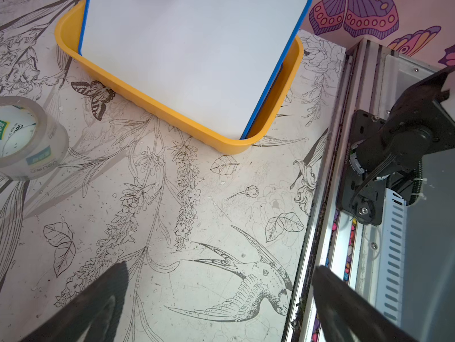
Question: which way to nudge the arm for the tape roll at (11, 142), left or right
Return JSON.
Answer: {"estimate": "left"}

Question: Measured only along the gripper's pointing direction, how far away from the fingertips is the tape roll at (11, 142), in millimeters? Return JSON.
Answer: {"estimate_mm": 216}

